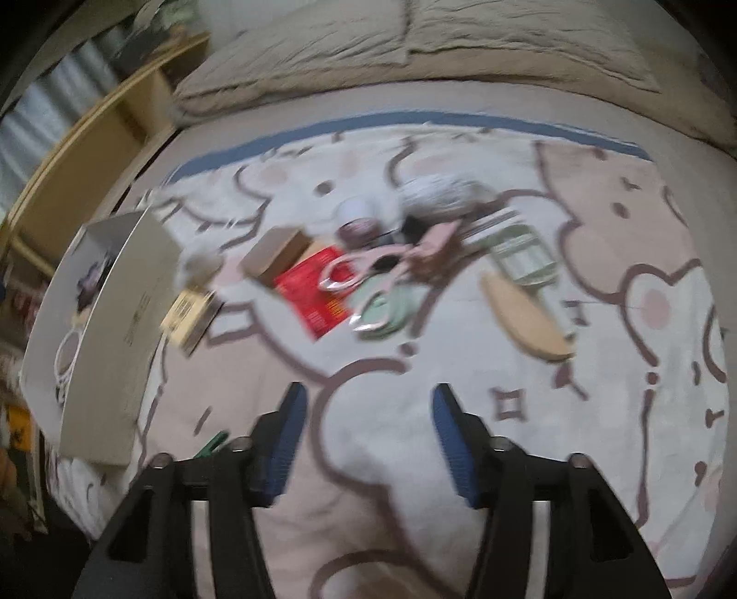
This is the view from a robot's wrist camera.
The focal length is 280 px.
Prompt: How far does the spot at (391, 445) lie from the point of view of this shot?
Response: 7.2 inches

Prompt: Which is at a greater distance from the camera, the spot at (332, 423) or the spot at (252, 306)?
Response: the spot at (252, 306)

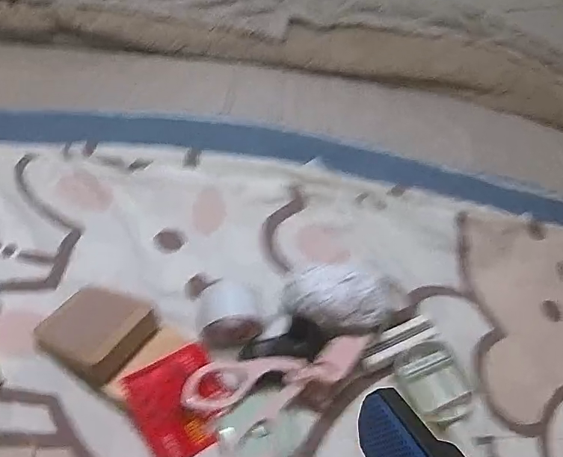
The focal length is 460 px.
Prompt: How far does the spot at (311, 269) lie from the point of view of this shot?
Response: 12.5 inches

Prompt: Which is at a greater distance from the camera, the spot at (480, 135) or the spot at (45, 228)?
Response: the spot at (480, 135)

